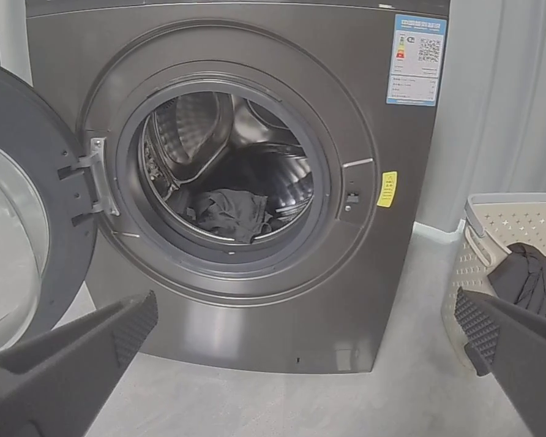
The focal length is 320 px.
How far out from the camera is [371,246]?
0.488m

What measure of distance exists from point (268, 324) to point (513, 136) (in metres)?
0.981

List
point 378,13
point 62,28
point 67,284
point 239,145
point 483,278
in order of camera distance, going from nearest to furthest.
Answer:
point 378,13 < point 62,28 < point 67,284 < point 483,278 < point 239,145

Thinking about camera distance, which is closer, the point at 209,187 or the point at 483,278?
the point at 483,278

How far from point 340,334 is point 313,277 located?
160mm

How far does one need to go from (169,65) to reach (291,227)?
32.6 cm

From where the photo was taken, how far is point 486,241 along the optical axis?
0.560 meters

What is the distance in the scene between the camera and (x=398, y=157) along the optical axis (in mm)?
403

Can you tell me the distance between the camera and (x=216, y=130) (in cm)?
71.3

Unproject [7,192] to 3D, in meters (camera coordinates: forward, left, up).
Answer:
(0.358, 0.352, 0.014)

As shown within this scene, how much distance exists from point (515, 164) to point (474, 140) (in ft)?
0.679

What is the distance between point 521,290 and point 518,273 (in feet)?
0.112

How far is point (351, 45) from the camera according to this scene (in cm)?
32.8

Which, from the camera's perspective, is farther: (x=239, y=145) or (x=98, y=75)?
(x=239, y=145)

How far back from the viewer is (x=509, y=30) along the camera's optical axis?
0.722 metres

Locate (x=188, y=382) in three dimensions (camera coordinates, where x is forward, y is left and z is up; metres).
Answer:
(0.695, 0.189, -0.372)

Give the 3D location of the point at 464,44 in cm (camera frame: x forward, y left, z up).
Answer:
(77.4, -59.5, 51.2)

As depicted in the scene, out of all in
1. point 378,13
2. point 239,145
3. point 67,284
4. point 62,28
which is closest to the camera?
point 378,13

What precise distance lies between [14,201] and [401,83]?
1.744ft

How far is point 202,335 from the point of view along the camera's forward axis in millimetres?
649

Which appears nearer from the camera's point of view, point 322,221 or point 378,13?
point 378,13

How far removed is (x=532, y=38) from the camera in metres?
0.699

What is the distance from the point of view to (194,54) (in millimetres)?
363
